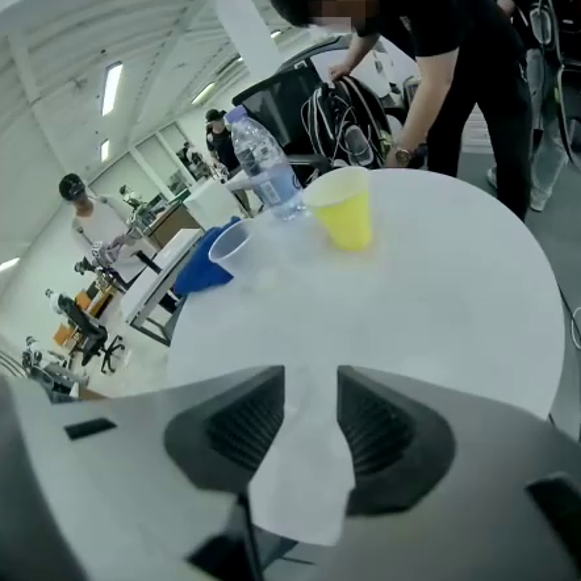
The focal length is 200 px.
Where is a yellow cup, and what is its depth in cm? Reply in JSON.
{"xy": [346, 210], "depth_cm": 18.3}
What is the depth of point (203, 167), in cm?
464.6
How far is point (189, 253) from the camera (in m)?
1.072
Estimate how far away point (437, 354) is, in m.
0.126
